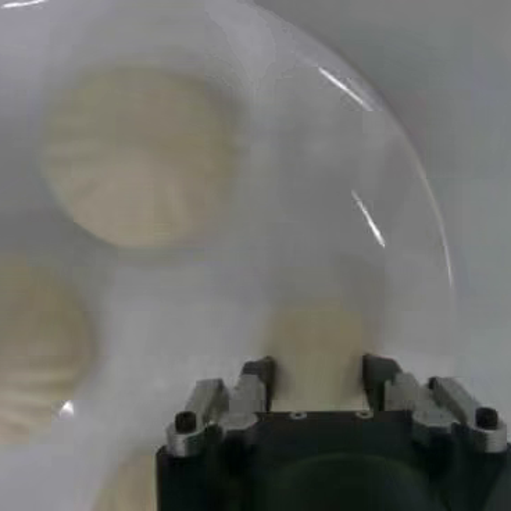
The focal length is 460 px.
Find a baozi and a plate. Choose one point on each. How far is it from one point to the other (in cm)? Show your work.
Baozi: at (136, 156), depth ≈ 21.4 cm
Plate: at (407, 208), depth ≈ 24.1 cm
Difference in the image plane ≈ 13.5 cm
Depth difference = 24.1 − 21.4 = 2.7 cm
Straight-line distance = √(difference in the image plane² + depth difference²) = √(13.5² + 2.7²) = 13.8 cm
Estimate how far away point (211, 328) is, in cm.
23.7
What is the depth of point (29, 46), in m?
0.19
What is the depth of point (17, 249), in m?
0.21
